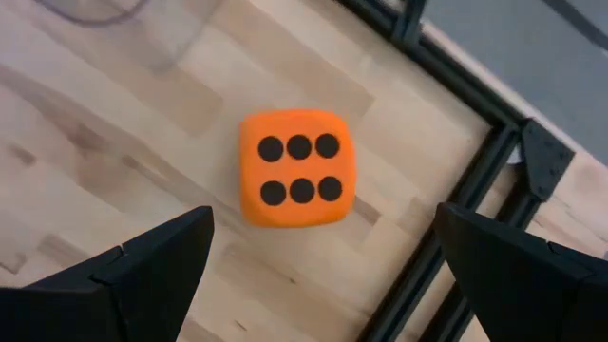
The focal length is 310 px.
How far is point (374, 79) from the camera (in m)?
0.297
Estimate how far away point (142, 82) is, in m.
0.268
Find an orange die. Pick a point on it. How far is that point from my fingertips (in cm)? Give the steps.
Where the fingertips would meet: pixel (332, 221), depth: about 10.9 cm
Orange die: pixel (296, 152), depth: about 20.3 cm
Forward = object depth - fingertip depth = 20.3 - 10.9 = 9.4 cm
Right of the fingertips: about -1.4 cm
Down from the fingertips: about -2.9 cm
Total distance = sqrt(forward^2 + right^2 + down^2) = sqrt(9.4^2 + (-1.4)^2 + (-2.9)^2) = 9.9 cm
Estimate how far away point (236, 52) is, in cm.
28.0
